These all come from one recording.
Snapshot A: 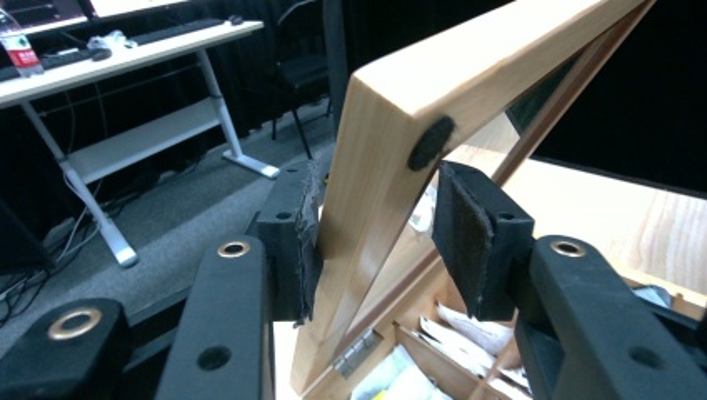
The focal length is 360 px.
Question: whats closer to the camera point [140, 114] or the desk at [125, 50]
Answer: the desk at [125, 50]

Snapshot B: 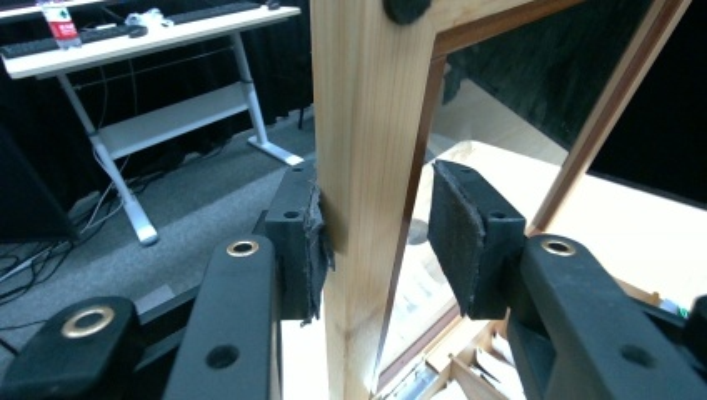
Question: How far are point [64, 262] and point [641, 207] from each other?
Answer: 1.85 m

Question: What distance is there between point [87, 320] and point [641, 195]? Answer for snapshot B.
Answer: 0.57 m

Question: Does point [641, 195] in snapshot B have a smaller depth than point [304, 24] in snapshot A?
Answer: yes

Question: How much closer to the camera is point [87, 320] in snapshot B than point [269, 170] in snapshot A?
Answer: 1.86 m

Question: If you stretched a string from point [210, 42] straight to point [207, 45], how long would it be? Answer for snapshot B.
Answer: 0.02 m

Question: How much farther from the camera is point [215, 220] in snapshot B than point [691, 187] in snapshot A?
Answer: 1.15 m

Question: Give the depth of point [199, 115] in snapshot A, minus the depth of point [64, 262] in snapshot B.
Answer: 0.47 m

